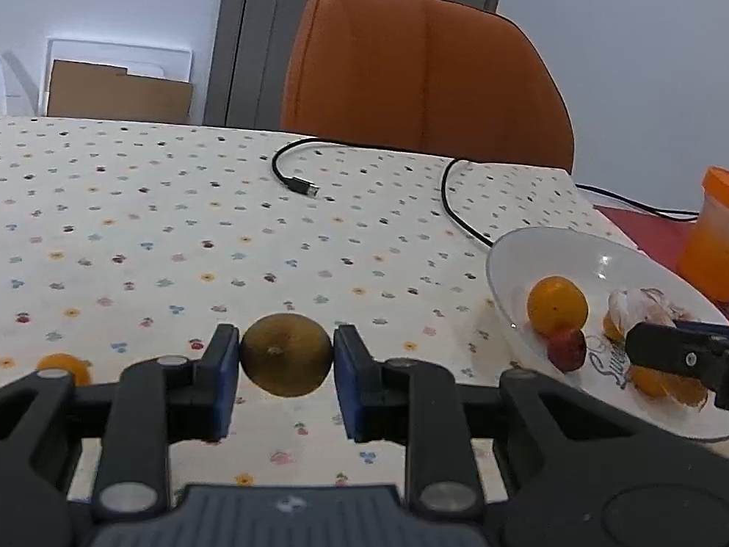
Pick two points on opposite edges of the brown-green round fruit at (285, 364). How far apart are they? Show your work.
Real span ~ 2.4 cm
Opposite edges: (285, 313), (285, 396)
Apparent span = 396 - 313 = 83 px
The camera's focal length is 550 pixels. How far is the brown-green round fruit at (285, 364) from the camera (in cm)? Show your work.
Depth = focal length * real span / apparent span = 550 * 2.4 / 83 = 15.9 cm
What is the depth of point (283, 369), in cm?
14.6
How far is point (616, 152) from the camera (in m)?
1.116
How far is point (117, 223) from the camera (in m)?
0.337
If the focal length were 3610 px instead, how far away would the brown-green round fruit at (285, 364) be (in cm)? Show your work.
Depth = focal length * real span / apparent span = 3610 * 2.4 / 83 = 104.4 cm
